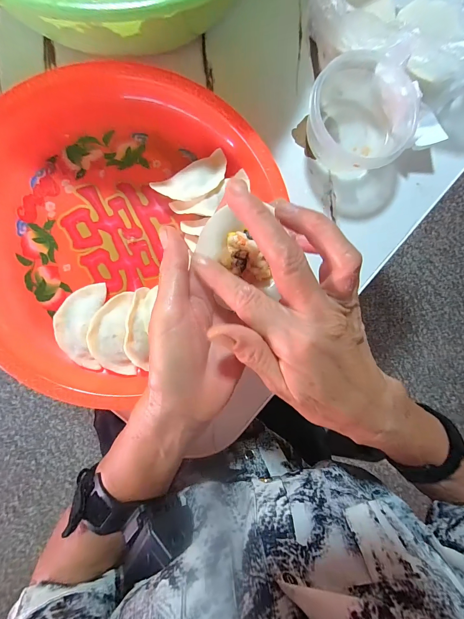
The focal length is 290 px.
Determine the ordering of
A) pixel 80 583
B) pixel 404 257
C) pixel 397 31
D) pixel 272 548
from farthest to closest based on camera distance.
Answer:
pixel 404 257
pixel 397 31
pixel 80 583
pixel 272 548

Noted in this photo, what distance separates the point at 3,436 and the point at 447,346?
149.1 cm

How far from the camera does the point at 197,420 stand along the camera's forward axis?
194 millimetres

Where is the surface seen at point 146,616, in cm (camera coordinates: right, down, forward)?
(-4.7, 16.9, 15.9)

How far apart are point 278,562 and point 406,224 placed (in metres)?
0.33

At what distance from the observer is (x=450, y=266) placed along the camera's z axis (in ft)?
3.32

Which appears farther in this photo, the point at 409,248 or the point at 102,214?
the point at 409,248

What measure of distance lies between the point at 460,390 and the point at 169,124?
122.8 cm

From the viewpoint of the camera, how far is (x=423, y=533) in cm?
23.3

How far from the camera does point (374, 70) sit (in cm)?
29.0

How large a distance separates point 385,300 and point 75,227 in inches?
38.95

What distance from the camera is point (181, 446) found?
0.20m

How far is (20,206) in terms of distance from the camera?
0.875 ft

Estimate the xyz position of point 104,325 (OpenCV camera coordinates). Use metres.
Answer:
(-0.114, 0.014, 0.257)

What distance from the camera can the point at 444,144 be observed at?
317 millimetres

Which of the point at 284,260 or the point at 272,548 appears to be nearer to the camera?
the point at 284,260

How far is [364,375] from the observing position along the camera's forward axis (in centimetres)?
18.2

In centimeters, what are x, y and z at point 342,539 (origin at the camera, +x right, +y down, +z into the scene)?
(7.5, 15.5, 19.5)

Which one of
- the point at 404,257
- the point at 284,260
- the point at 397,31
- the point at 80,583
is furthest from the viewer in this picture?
the point at 404,257

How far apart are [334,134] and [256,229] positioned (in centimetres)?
22.3

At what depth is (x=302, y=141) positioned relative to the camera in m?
0.30

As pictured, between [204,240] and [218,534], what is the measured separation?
0.20 metres

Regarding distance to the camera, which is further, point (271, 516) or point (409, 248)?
point (409, 248)
